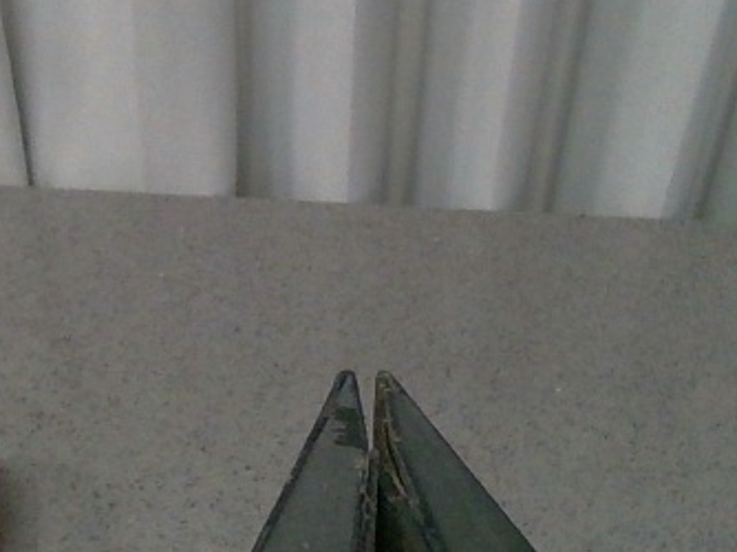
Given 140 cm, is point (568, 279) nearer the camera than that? Yes
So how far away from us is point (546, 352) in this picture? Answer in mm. Around 589 mm
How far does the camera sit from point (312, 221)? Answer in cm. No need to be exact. Around 70 cm
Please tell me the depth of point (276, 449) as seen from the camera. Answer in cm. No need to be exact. Around 50 cm
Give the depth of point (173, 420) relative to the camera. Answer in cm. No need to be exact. Around 51 cm
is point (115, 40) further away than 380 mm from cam Yes
